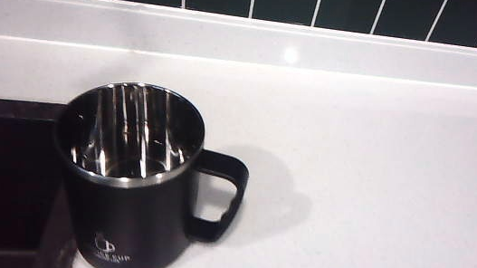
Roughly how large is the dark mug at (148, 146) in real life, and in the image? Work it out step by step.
Actual size ≈ 12.5 cm
Edges: (135, 83), (173, 260)
Size in pixels = √((173 − 135)² + (260 − 83)²) = 181 px
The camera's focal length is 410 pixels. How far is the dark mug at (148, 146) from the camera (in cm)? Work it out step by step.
Distance from the camera = focal length × actual size ÷ size in pixels = 410 × 12.5 ÷ 181 = 28.3 cm
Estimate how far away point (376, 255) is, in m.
0.344
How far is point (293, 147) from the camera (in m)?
0.421
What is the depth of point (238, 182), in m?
0.254
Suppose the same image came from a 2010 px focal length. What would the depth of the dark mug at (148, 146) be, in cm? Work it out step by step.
Distance from the camera = focal length × actual size ÷ size in pixels = 2010 × 12.5 ÷ 181 = 138.8 cm
